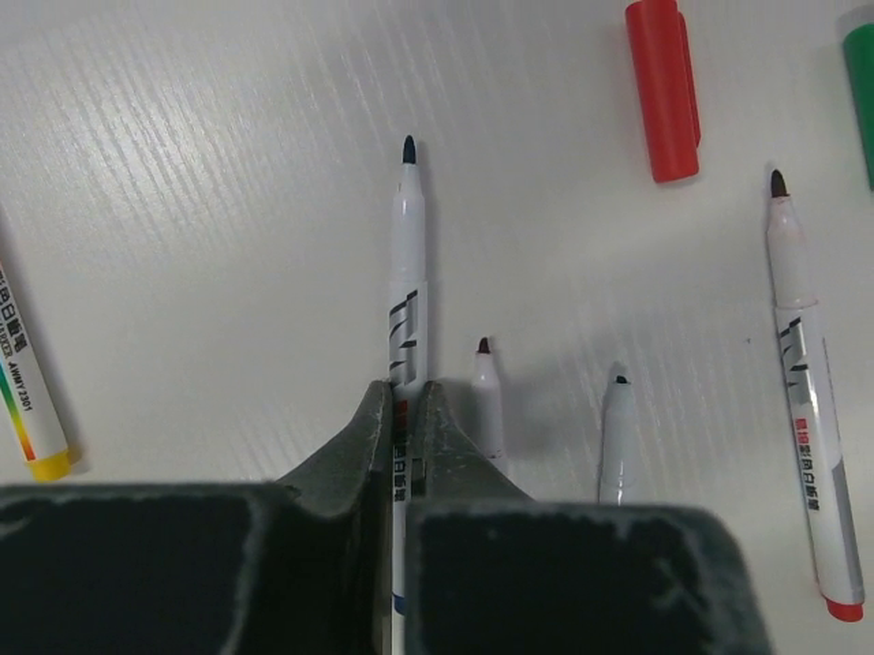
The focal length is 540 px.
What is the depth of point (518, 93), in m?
0.134
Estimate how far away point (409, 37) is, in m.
0.131
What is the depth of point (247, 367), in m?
0.149
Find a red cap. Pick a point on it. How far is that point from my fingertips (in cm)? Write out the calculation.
Where the fingertips would meet: at (439, 398), depth ≈ 14.9 cm
Red cap: at (653, 21), depth ≈ 12.3 cm
Forward = object depth - fingertip depth = 12.3 - 14.9 = -2.6 cm
Right of the fingertips ≈ 4.9 cm
Down from the fingertips ≈ -9.1 cm
Total distance = √(forward² + right² + down²) = √((-2.6)² + 4.9² + (-9.1)²) = 10.7 cm
